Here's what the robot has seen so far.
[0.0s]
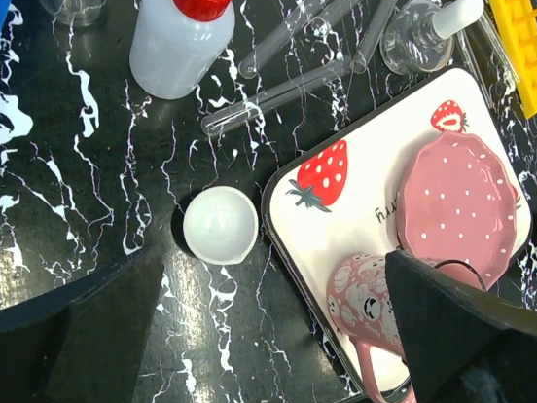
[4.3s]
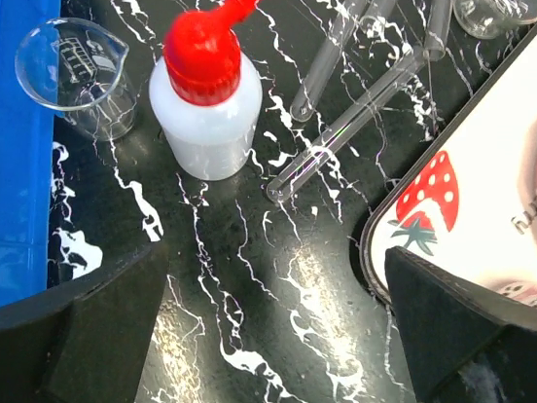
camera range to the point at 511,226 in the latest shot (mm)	308
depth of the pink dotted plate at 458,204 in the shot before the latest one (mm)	453
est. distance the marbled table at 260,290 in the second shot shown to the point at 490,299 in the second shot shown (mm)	203
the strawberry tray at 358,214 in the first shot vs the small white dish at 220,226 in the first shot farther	strawberry tray
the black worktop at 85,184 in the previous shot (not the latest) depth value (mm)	297
